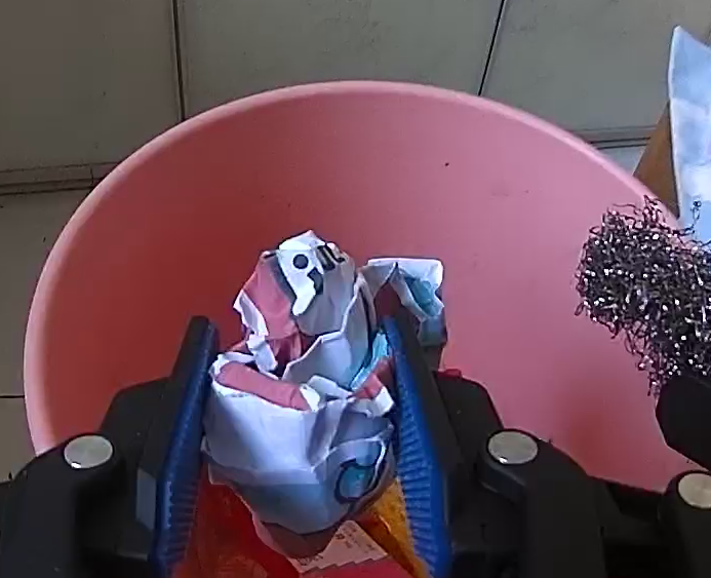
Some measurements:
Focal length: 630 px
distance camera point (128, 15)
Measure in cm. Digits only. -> 61.6
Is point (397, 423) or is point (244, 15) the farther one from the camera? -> point (244, 15)
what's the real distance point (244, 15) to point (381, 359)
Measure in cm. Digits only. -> 64.0
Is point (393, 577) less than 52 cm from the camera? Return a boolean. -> True
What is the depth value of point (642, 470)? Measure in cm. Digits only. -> 20.7
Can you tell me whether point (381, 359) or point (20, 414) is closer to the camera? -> point (381, 359)
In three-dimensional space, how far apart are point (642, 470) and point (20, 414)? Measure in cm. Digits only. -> 62.8
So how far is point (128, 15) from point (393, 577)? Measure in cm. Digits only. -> 61.5
